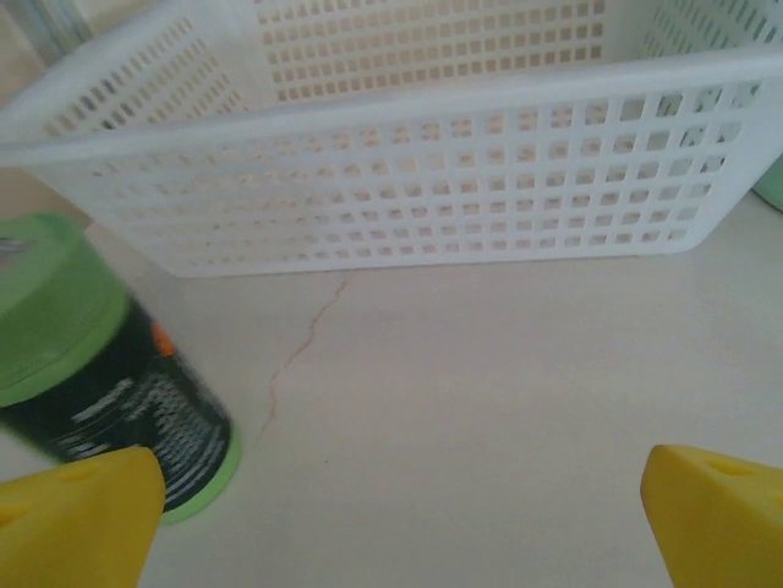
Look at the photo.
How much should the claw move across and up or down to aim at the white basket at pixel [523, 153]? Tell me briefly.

0.043 m right and 0.043 m up, roughly.

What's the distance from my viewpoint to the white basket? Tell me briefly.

The camera is 0.167 m from the white basket.

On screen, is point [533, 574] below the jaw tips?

Yes.

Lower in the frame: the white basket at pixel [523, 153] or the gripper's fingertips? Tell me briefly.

In the frame, the gripper's fingertips appear lower than the white basket at pixel [523, 153].

